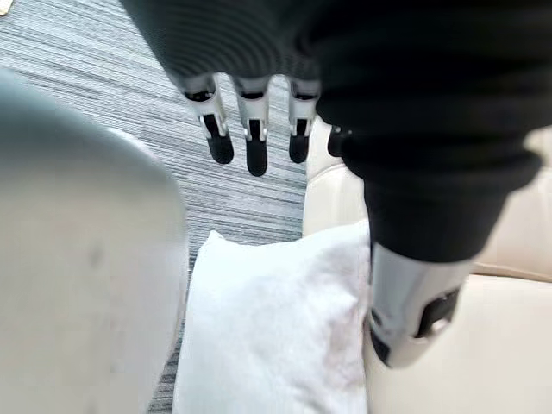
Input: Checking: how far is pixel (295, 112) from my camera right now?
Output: About 14.7 cm from the camera.
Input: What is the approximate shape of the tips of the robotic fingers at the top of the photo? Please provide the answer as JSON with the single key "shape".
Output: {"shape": "rounded"}
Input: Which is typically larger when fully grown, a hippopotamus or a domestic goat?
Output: A hippopotamus
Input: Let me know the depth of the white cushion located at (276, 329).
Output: 33.5 cm, roughly.
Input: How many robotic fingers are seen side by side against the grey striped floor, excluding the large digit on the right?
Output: Three fingers
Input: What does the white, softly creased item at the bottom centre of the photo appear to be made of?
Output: It appears to be made of fabric.
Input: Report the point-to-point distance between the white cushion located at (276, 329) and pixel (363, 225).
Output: Somewhere around 17.6 cm.
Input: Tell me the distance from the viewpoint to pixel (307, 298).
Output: Its depth is about 33.1 cm.
